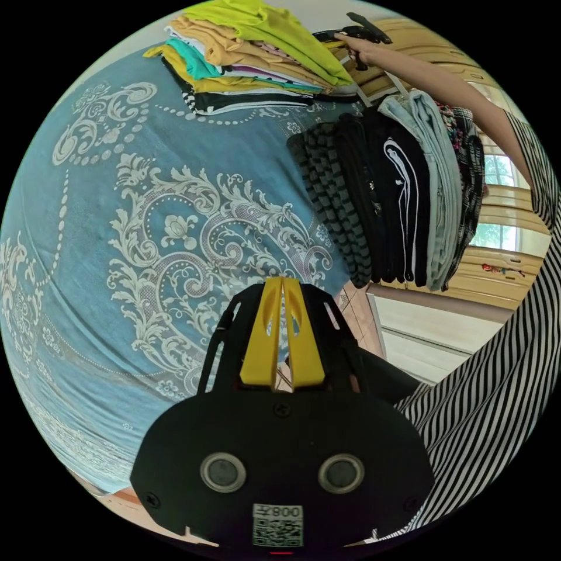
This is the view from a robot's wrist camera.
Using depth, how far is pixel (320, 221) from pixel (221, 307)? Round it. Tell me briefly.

The Euclidean distance from pixel (320, 221) to pixel (221, 307) measures 0.38 meters.

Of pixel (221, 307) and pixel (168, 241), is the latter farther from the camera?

no

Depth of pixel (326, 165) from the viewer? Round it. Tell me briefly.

Pixel (326, 165) sits 0.36 meters from the camera.

